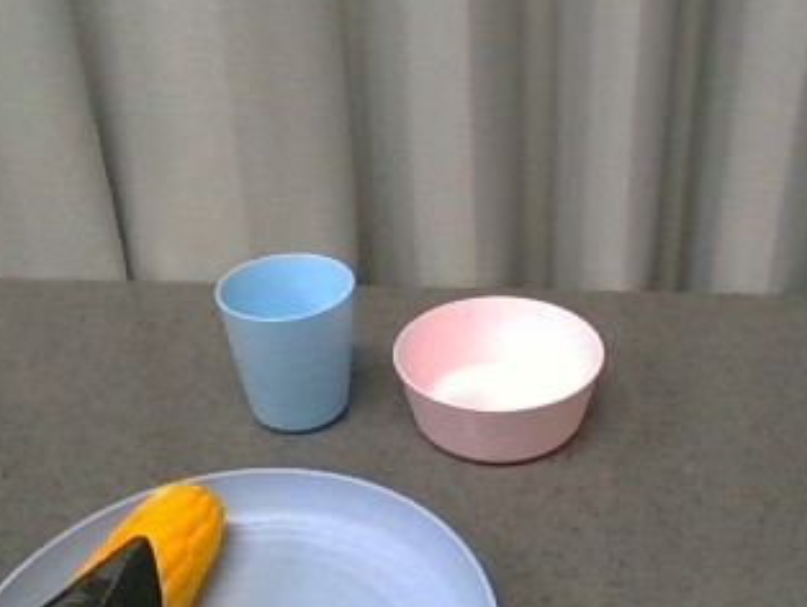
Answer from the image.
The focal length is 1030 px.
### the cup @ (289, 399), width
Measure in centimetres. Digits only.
7

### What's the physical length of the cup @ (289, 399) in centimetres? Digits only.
10

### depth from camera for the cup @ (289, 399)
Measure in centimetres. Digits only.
58

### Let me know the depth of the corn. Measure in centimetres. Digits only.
47

